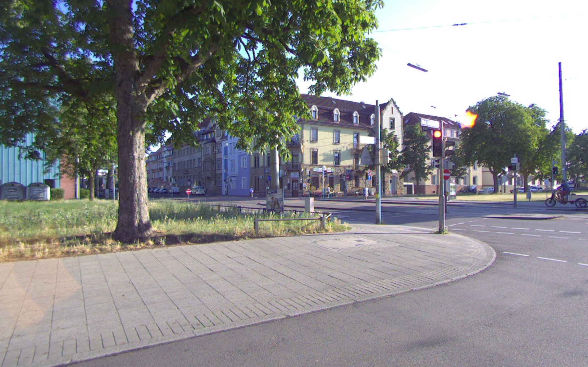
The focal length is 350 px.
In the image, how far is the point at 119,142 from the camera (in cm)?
762

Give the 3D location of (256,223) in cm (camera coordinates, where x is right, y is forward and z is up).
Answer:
(-108, 1027, -112)

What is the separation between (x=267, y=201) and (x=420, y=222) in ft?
20.0

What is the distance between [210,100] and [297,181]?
43.3 meters

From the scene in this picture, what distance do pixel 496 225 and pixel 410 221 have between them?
10.3 ft

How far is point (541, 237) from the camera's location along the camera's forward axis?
387 inches

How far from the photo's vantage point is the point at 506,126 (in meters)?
56.5

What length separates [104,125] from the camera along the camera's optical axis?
12.4 m

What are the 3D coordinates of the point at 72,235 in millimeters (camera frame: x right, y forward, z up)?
(-4698, 7522, -1051)

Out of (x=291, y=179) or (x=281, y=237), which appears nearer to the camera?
(x=281, y=237)

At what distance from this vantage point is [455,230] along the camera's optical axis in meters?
11.6

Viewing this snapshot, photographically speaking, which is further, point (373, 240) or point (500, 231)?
point (500, 231)

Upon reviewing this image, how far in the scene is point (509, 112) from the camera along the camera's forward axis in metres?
57.2

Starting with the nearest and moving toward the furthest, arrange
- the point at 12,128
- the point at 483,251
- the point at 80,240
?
1. the point at 80,240
2. the point at 483,251
3. the point at 12,128

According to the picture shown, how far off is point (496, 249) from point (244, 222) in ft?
21.0

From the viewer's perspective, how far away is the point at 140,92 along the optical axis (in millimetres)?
7725

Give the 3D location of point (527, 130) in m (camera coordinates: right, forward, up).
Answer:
(36.41, 55.21, 7.95)

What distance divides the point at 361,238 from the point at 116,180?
5686 mm

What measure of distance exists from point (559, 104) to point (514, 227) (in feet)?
82.9

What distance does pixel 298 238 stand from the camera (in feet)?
27.7

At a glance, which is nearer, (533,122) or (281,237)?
(281,237)

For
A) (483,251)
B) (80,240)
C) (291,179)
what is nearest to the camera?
(80,240)

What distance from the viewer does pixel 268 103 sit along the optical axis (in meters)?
10.7
